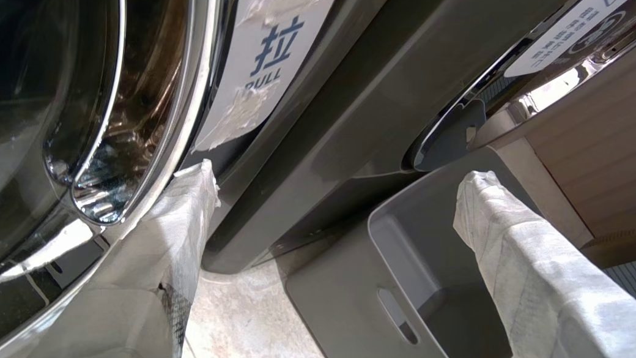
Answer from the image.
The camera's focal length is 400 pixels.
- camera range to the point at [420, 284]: 881 mm
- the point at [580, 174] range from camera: 1274 mm
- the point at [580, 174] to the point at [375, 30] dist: 1280 mm
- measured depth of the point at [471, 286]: 826 mm
